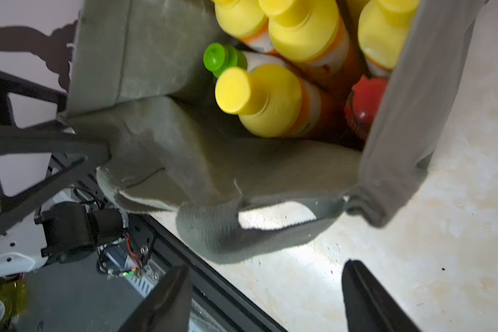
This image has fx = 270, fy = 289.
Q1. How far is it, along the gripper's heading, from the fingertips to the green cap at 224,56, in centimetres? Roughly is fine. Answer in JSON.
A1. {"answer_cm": 15}

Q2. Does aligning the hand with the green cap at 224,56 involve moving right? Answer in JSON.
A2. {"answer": false}

